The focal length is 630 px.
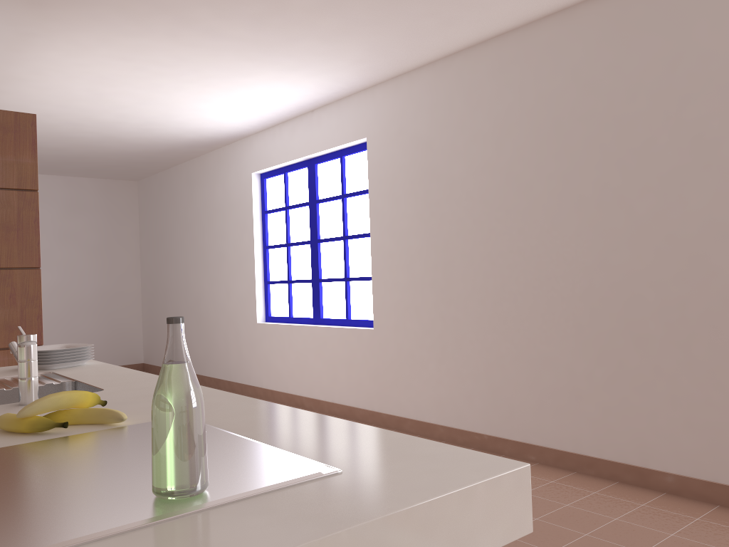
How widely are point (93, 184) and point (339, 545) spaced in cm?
818

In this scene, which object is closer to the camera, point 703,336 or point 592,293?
point 703,336

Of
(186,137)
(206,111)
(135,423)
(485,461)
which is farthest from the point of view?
(186,137)

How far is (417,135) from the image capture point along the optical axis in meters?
4.30

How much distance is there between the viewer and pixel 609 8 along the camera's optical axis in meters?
3.21

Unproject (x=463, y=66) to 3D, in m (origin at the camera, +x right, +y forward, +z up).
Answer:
(0.62, 3.97, 1.30)

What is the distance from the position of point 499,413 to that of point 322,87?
8.55 ft

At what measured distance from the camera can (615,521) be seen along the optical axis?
8.89 feet

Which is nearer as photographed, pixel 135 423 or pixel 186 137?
pixel 135 423

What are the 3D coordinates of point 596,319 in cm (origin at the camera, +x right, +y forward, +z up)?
(122, 330, -24)

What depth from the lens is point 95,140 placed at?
19.7 feet

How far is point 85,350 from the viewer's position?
2339 millimetres

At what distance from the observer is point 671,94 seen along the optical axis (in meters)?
2.99

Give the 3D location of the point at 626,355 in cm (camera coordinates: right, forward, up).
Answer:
(132, 318, -41)

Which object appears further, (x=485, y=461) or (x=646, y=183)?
(x=646, y=183)

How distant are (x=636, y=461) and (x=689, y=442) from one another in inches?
11.7

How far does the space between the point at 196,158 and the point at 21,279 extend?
3968mm

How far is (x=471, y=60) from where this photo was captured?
392 cm

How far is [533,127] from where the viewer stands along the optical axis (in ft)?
11.7

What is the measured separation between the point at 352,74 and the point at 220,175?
8.60 ft

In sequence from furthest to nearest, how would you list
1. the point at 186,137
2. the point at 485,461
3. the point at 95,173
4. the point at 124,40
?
the point at 95,173 → the point at 186,137 → the point at 124,40 → the point at 485,461

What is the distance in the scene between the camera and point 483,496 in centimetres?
85

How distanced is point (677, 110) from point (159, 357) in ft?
21.8
